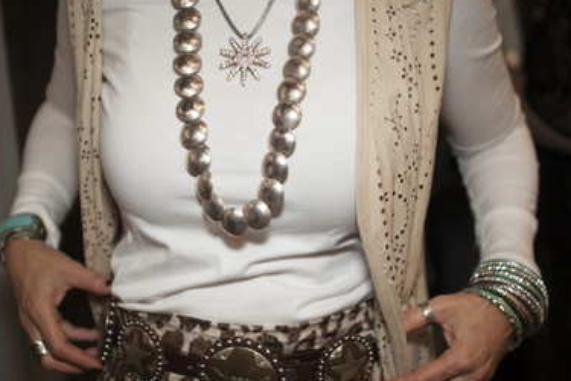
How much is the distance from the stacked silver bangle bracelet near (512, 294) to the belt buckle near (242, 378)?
The distance is about 0.309 meters.
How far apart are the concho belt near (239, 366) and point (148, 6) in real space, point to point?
It comes to 0.417 meters.
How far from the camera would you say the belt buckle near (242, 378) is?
The camera is 0.691 meters from the belt buckle near (242, 378).
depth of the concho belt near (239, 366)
I'd say 0.691 meters.
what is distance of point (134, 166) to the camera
Depth: 0.719 meters.
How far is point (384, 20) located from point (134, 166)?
The distance is about 0.305 meters.
